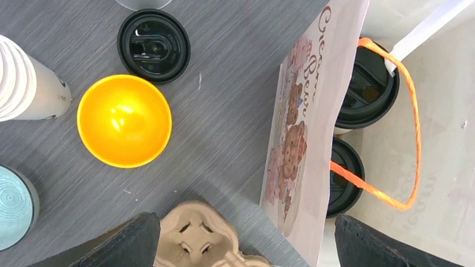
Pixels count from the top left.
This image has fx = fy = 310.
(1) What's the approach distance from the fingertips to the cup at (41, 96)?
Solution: 20.1 centimetres
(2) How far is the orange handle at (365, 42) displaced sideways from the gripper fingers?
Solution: 7.2 centimetres right
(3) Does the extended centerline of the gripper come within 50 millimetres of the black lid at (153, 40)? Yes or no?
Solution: No
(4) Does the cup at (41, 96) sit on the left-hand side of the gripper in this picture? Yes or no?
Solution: Yes
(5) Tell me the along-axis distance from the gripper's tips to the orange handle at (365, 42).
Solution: 9.9 centimetres
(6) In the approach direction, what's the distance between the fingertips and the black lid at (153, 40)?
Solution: 29.3 centimetres
